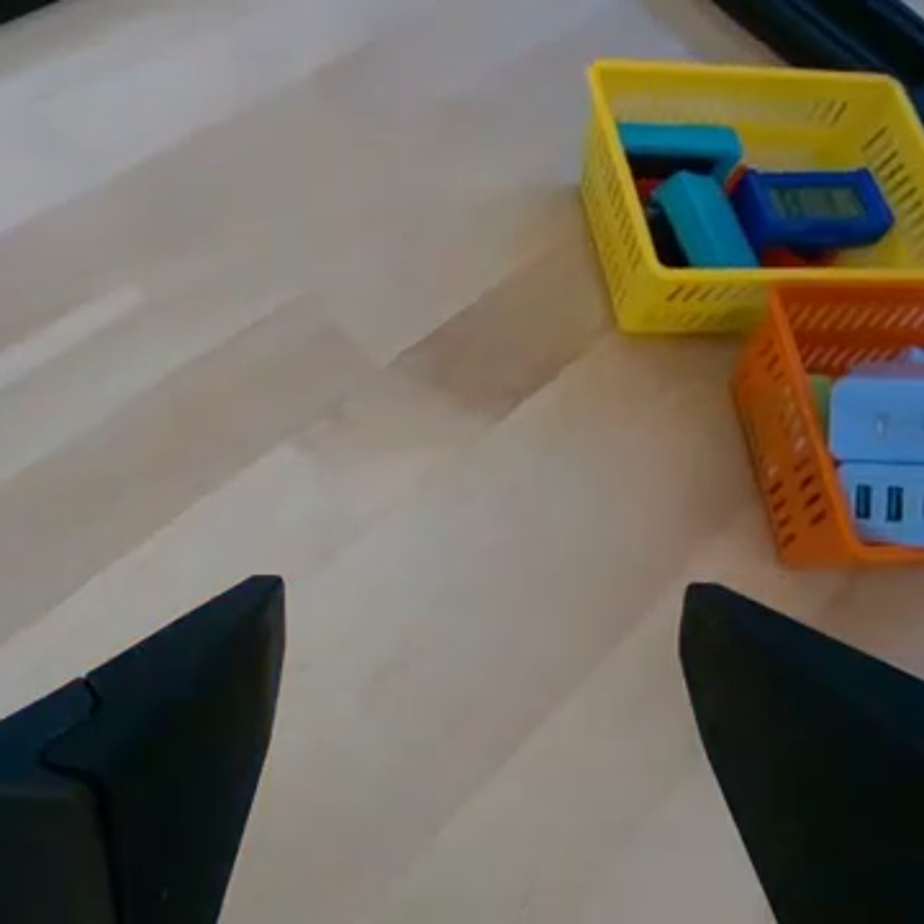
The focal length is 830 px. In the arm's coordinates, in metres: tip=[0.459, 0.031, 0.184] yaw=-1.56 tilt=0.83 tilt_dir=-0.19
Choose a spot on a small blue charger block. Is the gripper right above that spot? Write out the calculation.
Small blue charger block: at (922, 504)
Going straight down, the gripper lands at: (320, 772)
Gap right in the picture ≈ 0.186 m
Gap up in the picture ≈ 0.079 m
Picture right, in the arm's axes = (cos(yaw), sin(yaw)) = (cos(-1.56), sin(-1.56)) = (0.011, -1.000)
Picture up, in the arm's axes = (-sin(yaw), cos(yaw)) = (1.000, 0.011)
Move = gap right × picture right + gap up × picture up = 0.186 × (0.011, -1.000) + 0.079 × (1.000, 0.011) = (0.081, -0.185) m
Goal = tip + move = (0.459, 0.031) + (0.081, -0.185) = (0.540, -0.154) m
Length of the move = √(0.081² + (-0.185)²) = 0.202 m
Lined up (within 0.02 m)? 0.202 ≥ 0.02, so no
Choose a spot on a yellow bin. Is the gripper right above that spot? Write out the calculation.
Yellow bin: at (820, 119)
Going straight down, the gripper lands at: (320, 772)
Gap right in the picture ≈ 0.213 m
Gap up in the picture ≈ 0.285 m
Picture right, in the arm's axes = (cos(yaw), sin(yaw)) = (cos(-1.56), sin(-1.56)) = (0.011, -1.000)
Picture up, in the arm's axes = (-sin(yaw), cos(yaw)) = (1.000, 0.011)
Move = gap right × picture right + gap up × picture up = 0.213 × (0.011, -1.000) + 0.285 × (1.000, 0.011) = (0.287, -0.210) m
Goal = tip + move = (0.459, 0.031) + (0.287, -0.210) = (0.746, -0.179) m
Length of the move = √(0.287² + (-0.210)²) = 0.356 m
Lined up (within 0.02 m)? 0.356 ≥ 0.02, so no
